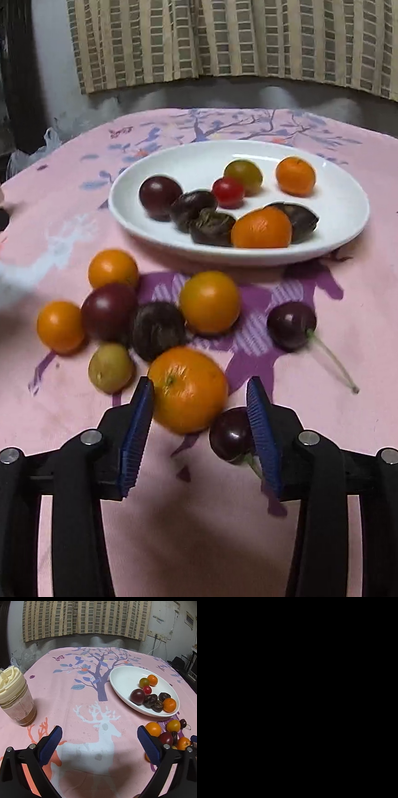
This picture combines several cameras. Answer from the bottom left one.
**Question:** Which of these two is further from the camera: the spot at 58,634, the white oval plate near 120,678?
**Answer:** the spot at 58,634

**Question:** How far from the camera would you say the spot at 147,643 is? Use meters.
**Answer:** 0.939 m

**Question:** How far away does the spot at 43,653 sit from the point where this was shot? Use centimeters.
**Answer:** 94.3 cm

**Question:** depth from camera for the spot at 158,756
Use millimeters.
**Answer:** 56 mm

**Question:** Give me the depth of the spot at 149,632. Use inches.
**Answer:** 32.8 in

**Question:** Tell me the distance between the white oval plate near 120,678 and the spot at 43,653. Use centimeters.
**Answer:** 111.3 cm

